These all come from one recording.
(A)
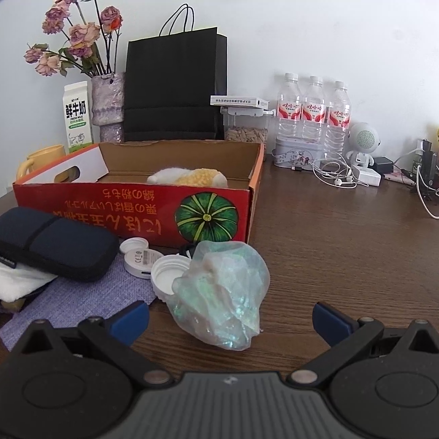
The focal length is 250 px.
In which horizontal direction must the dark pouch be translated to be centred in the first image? right
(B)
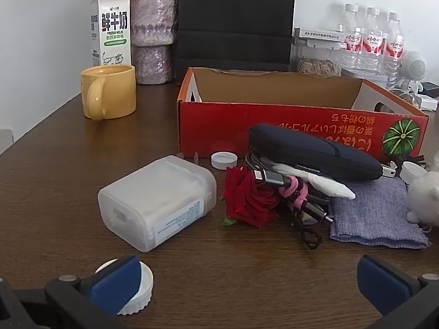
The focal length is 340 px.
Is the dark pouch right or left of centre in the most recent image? right
